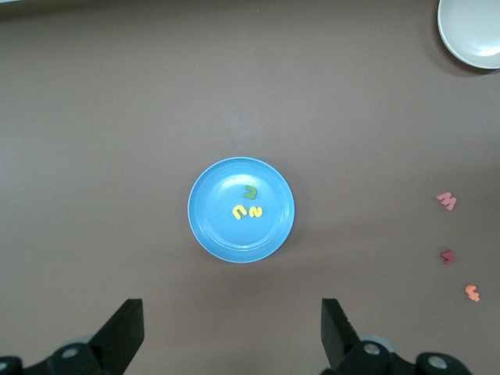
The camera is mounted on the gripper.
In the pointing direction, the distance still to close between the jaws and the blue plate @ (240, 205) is 0.417 meters.
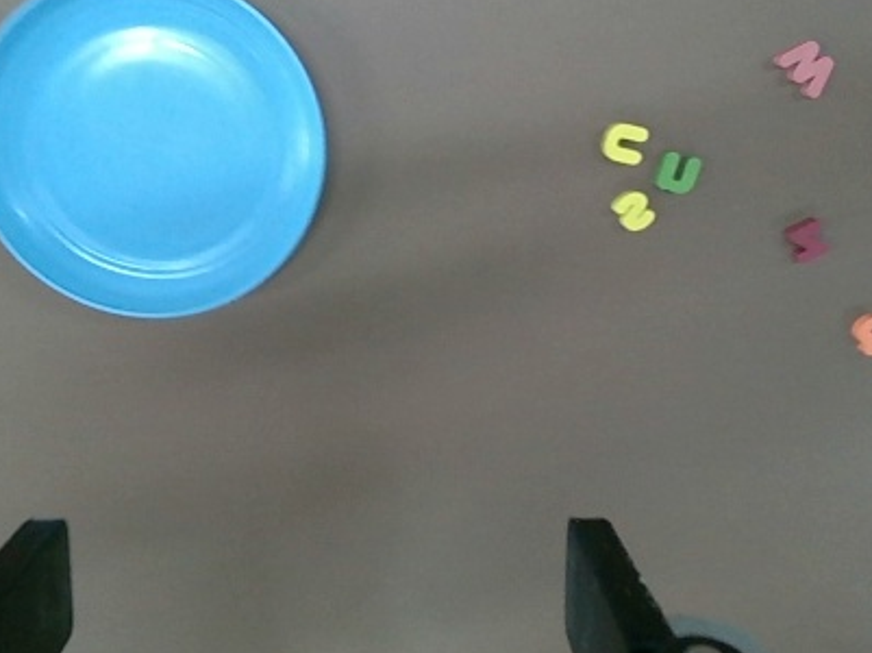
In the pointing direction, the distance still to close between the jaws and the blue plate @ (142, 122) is 0.330 meters.
